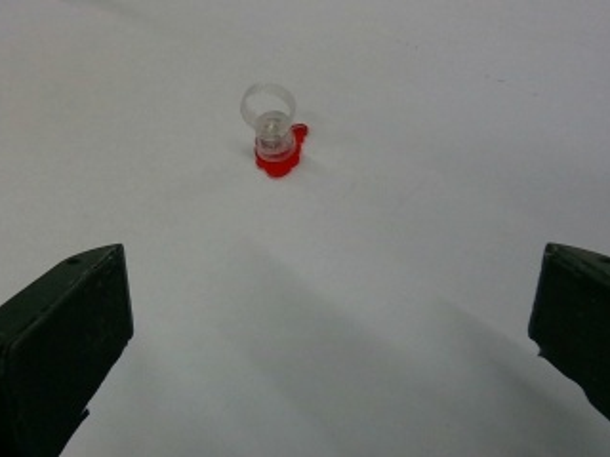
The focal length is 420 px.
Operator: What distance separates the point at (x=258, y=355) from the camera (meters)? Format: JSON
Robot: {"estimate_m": 0.124}
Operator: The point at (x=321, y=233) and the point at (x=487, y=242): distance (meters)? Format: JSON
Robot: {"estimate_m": 0.054}
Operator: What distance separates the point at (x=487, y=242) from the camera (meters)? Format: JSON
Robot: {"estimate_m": 0.135}
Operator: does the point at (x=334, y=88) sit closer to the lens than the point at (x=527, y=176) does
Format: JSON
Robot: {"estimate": false}
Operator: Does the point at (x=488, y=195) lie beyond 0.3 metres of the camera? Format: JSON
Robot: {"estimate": false}
